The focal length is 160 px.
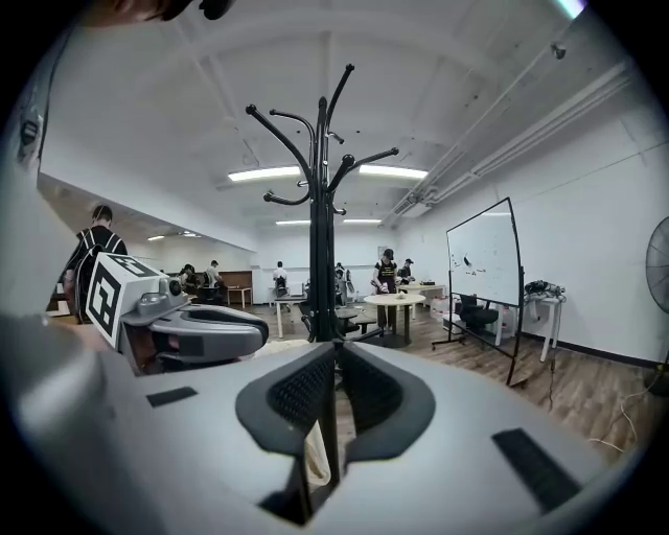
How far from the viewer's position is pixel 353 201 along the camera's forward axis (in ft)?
15.282

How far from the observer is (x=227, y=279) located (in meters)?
5.103

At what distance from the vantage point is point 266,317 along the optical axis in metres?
4.119

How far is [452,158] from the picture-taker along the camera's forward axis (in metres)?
2.330

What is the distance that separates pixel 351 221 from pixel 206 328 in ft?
16.729

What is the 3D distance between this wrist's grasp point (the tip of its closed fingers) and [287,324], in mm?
3951

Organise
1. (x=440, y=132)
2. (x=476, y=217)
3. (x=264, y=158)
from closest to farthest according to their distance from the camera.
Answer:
(x=476, y=217), (x=440, y=132), (x=264, y=158)

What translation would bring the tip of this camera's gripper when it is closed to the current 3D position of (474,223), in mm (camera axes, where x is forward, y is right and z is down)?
(1271, 1451, -516)

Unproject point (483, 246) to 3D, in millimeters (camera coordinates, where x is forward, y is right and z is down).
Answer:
(1267, 1443, -200)

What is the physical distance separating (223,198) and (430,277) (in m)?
6.145

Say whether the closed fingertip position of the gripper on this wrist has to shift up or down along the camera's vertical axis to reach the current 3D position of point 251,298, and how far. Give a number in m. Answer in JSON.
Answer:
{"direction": "down", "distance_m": 1.144}

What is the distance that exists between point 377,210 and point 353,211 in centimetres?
82.4

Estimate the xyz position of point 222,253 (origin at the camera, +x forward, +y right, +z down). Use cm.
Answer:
(506.6, -436.9, -46.5)

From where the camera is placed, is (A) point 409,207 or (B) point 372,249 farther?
(B) point 372,249

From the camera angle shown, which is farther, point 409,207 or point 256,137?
point 409,207

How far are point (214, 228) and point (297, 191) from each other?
232.6 centimetres

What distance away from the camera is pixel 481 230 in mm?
1275

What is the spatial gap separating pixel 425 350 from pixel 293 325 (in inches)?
111.36

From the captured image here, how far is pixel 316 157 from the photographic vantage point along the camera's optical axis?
33.2cm

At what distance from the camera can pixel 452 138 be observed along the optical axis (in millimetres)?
2094

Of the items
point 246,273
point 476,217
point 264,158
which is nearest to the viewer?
point 476,217

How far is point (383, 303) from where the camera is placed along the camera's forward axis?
83.41 inches

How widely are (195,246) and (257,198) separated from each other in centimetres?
349.6

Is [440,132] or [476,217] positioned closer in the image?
[476,217]

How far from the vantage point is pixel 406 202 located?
3778mm

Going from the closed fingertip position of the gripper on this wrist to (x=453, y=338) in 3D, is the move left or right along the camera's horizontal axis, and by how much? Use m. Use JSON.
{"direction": "right", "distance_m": 1.844}

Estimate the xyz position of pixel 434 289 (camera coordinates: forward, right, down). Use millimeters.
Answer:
(3880, 2536, 649)
